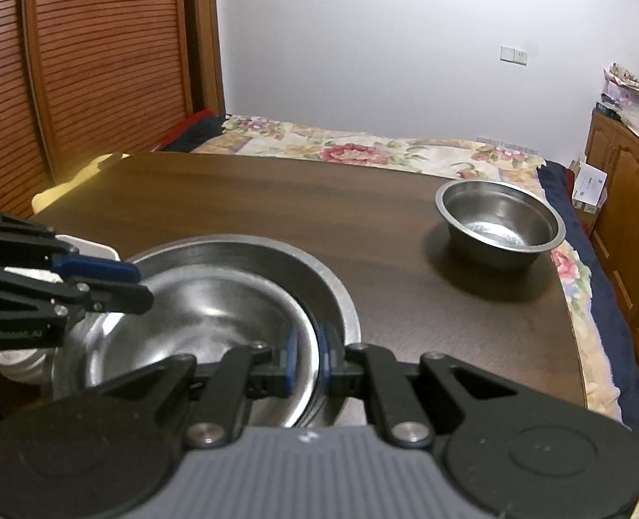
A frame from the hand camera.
farther from camera (point column 476, row 154 vs the larger steel bowl at column 261, row 260) = point column 476, row 154
the steel inner bowl at column 195, row 317 vs the white dish at column 87, row 246 nearer camera = steel inner bowl
farthest of point column 383, row 220 and point column 59, row 451 = point column 383, row 220
measured depth of point column 234, row 49 (centimetres) = 211.4
